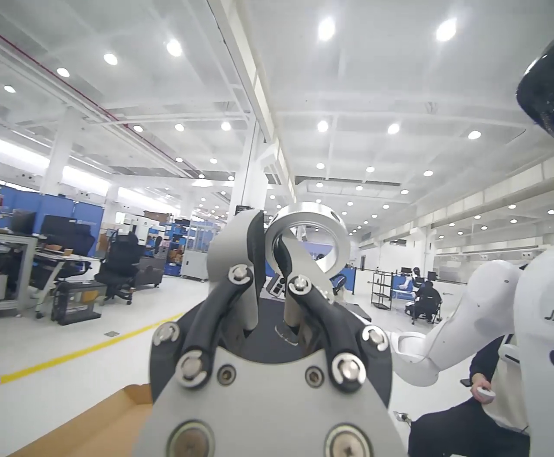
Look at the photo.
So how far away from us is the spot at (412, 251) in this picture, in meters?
7.127 m.
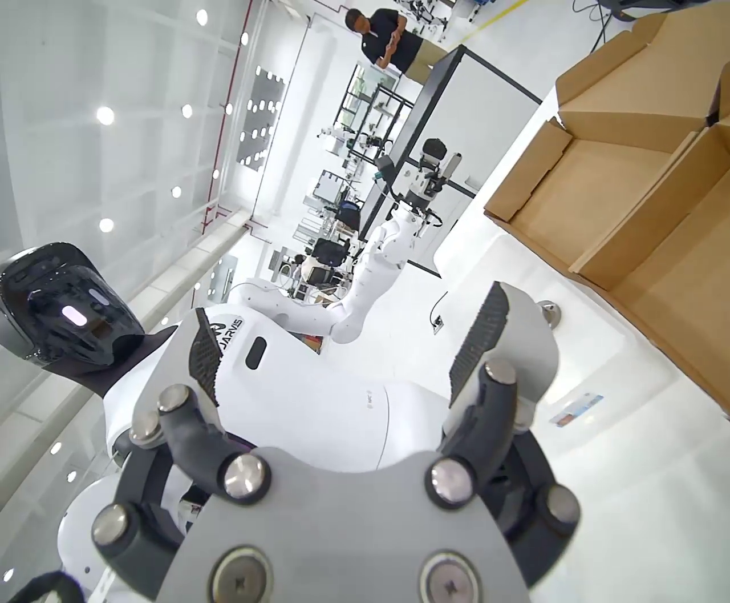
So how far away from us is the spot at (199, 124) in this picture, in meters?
5.527 m.
